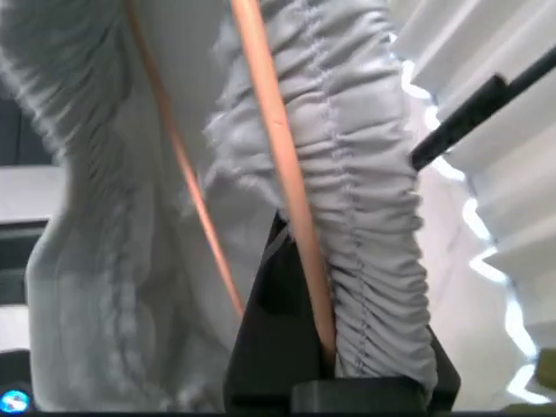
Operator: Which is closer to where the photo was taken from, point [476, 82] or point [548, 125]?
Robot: Point [548, 125]
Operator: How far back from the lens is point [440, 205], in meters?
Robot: ~1.37 m
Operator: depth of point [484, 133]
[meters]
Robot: ~1.30 m
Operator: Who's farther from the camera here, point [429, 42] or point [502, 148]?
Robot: Point [429, 42]
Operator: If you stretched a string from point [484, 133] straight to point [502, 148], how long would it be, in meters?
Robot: ~0.08 m
